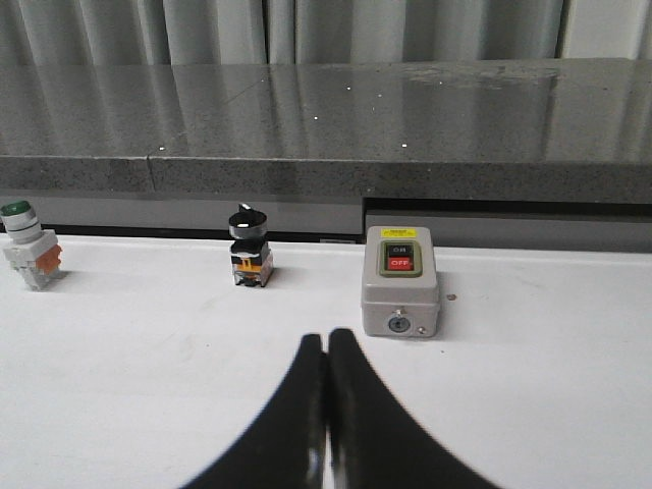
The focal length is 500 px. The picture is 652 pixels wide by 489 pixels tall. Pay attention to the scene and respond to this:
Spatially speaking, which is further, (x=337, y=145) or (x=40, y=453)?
(x=337, y=145)

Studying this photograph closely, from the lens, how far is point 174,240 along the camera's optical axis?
0.559 m

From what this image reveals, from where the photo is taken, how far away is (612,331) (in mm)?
394

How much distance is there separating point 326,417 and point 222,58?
1.123 m

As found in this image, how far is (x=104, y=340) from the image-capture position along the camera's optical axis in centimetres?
40.8

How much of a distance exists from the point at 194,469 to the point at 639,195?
0.433 m

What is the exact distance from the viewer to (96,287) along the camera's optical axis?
1.573 ft

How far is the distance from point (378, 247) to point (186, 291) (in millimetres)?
185

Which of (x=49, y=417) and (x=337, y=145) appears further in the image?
(x=337, y=145)

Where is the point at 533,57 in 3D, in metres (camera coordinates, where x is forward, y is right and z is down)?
(1.024, 0.426, -0.354)

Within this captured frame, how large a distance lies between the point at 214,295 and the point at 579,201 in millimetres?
349

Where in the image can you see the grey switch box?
(400, 279)

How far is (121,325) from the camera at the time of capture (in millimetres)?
426

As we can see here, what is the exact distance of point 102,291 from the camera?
0.474 meters

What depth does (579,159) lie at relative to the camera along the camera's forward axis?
1.528 ft

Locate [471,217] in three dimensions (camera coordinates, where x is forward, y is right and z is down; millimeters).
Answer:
(509, 150, -15)

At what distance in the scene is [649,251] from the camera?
498 millimetres

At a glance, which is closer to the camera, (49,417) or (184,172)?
(49,417)
